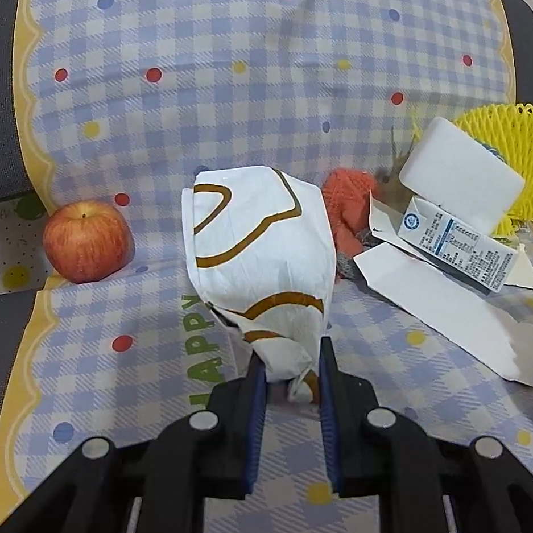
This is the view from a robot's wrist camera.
In the image, the white paper bag seen at (257,236) is, relative to the red apple, on the right.
the white paper bag seen at (257,236) is the destination; in depth from the camera, the red apple goes closer
